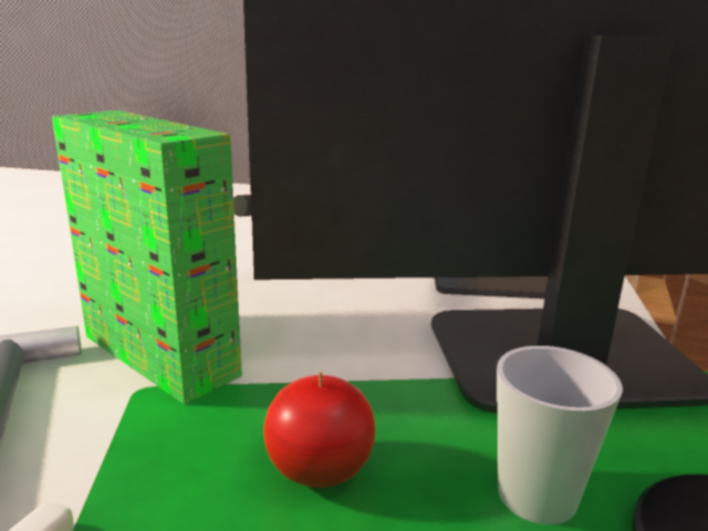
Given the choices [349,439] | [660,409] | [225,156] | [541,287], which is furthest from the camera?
[541,287]

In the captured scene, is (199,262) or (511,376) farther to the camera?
(199,262)

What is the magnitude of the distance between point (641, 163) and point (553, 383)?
194 millimetres

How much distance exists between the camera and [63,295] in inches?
26.12

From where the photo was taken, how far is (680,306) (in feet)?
5.209

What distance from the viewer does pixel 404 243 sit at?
1.663 feet

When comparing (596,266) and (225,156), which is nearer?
(225,156)

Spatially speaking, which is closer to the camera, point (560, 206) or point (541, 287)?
point (560, 206)

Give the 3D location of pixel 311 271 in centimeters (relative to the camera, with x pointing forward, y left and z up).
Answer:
(50.8, 3.5, -0.5)

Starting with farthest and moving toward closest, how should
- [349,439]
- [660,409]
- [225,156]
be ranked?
[660,409] → [225,156] → [349,439]

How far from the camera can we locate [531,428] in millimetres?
349

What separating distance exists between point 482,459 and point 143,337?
0.282 meters

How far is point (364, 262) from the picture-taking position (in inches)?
20.07

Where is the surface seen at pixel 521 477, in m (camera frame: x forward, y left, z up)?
(0.368, -0.101, -0.128)

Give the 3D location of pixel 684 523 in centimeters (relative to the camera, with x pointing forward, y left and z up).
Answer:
(36.1, -19.5, -15.3)

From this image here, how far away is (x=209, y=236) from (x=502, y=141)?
239 mm

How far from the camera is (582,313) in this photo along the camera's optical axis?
1.698 ft

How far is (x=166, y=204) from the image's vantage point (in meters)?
0.421

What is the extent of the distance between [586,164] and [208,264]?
0.299 metres

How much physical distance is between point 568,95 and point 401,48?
0.137 m

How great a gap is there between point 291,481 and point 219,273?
165mm

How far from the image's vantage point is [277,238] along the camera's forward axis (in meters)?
0.494

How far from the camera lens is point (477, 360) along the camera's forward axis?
21.24 inches
